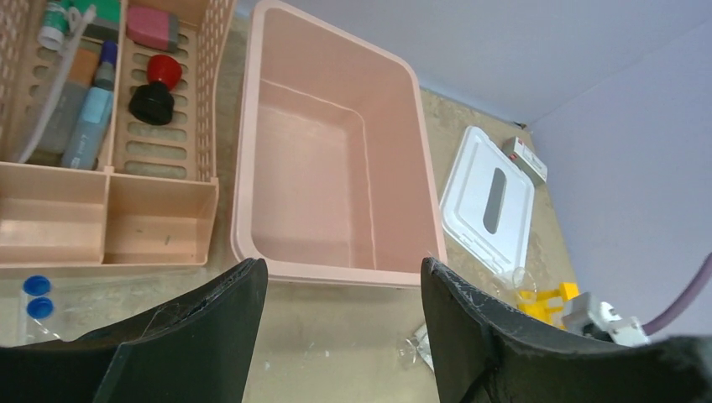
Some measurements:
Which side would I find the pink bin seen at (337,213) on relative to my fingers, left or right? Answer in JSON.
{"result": "left"}
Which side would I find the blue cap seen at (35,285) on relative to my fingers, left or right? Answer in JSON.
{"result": "left"}
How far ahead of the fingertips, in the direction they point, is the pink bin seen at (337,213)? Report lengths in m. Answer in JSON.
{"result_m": 0.241}
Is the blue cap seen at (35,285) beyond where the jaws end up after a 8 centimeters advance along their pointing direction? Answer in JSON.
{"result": false}
